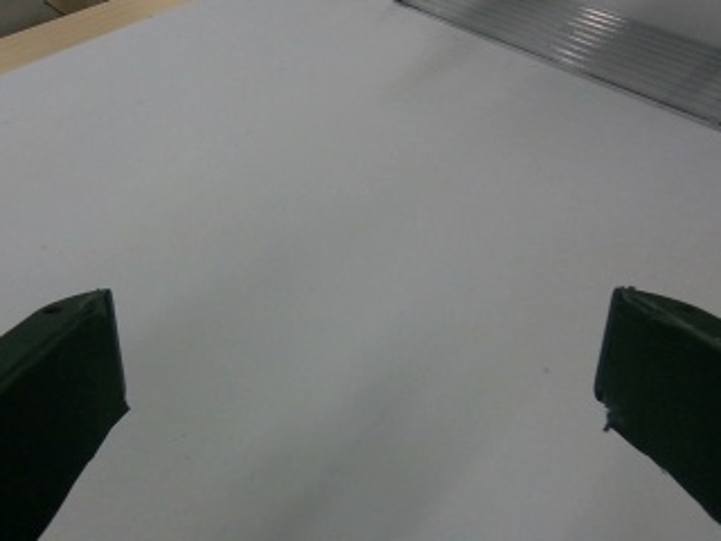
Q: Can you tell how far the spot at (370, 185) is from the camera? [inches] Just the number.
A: 10.1
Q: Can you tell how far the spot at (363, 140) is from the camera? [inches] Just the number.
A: 11.0
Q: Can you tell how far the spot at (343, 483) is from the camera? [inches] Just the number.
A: 6.5
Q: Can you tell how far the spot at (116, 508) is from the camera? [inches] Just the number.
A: 6.0
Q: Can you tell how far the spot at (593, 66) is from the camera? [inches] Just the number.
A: 13.4
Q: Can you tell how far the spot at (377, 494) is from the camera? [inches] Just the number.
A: 6.5
